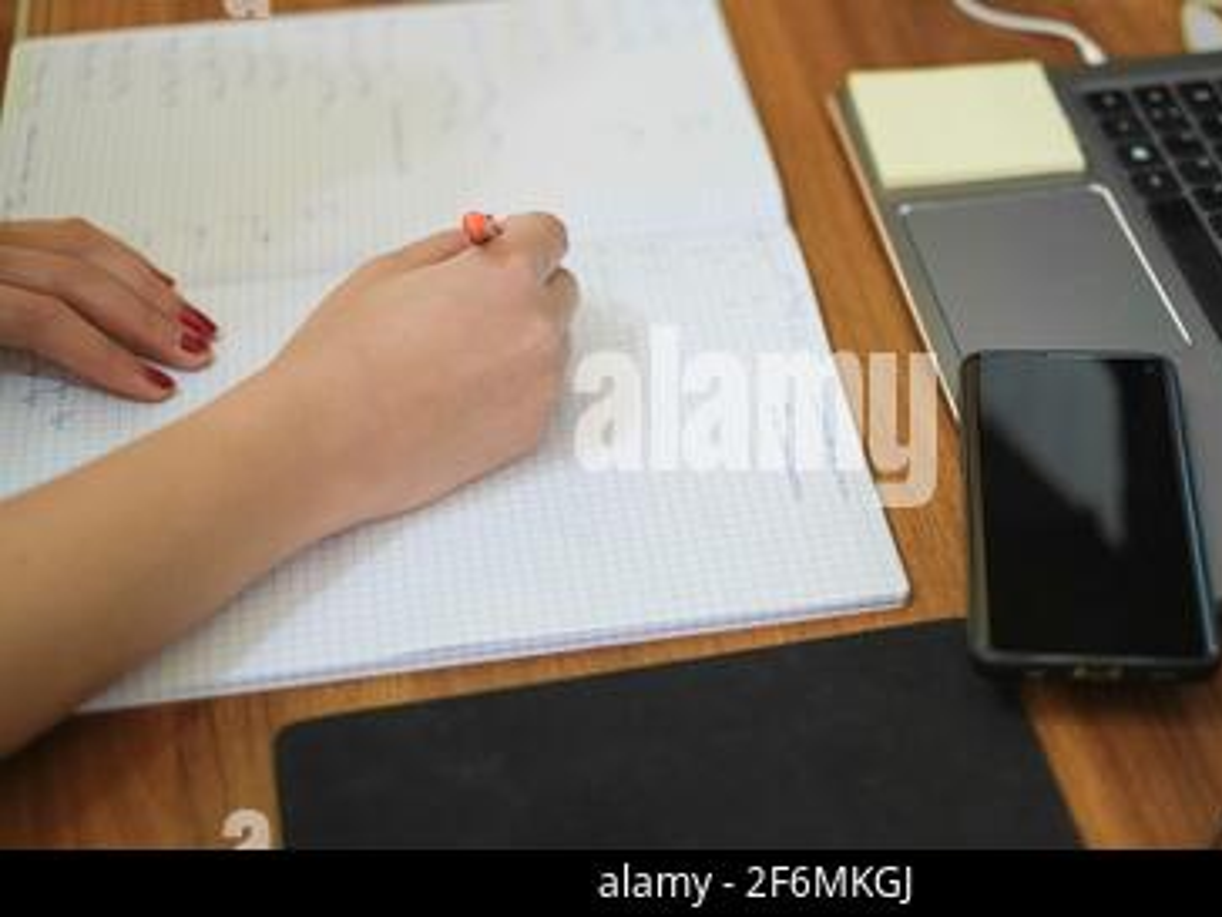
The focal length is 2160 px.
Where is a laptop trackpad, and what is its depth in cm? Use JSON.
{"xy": [1039, 273], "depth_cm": 74.9}
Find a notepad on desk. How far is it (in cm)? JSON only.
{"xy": [965, 125], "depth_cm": 80.0}
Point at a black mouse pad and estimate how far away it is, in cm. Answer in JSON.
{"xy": [693, 757], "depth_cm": 62.2}
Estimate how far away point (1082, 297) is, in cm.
74.0
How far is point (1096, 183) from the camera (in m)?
0.786
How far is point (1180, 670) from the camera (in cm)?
62.5
